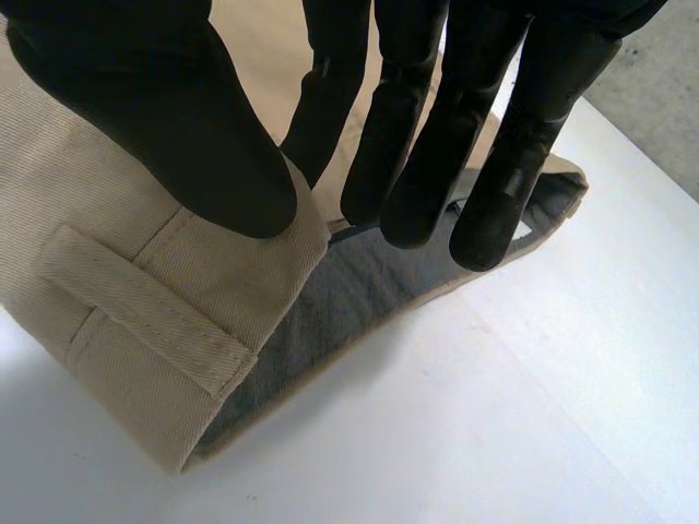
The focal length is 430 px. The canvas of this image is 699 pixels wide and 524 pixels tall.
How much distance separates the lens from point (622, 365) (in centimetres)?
26.3

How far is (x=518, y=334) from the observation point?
0.23m

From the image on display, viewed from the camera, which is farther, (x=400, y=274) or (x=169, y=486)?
(x=400, y=274)

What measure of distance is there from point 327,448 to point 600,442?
0.501 feet

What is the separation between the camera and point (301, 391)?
157 millimetres

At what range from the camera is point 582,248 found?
12.80 inches

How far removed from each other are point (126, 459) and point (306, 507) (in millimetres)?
56

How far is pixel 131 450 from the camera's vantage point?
123 millimetres

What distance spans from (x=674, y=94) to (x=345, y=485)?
66.5cm

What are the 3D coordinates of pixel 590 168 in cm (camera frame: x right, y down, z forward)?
(25.2, -9.3, 44.0)

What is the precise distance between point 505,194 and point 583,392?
170 mm

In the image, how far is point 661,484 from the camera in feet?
0.72

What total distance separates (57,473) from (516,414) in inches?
7.00

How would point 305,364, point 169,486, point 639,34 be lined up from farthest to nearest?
point 639,34 → point 305,364 → point 169,486

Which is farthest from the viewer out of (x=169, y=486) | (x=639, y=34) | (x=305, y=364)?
(x=639, y=34)

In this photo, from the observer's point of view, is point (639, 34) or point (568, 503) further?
point (639, 34)

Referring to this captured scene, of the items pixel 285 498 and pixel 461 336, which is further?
pixel 461 336

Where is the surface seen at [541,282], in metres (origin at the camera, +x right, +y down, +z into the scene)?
(0.123, 0.015, 0.271)

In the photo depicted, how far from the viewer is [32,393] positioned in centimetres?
11.9

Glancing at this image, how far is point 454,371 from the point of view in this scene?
0.20 m

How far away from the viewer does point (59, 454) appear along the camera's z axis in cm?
11.5

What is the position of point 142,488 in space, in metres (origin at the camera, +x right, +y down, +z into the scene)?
(-0.057, 0.064, 0.119)

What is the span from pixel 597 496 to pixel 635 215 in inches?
12.84
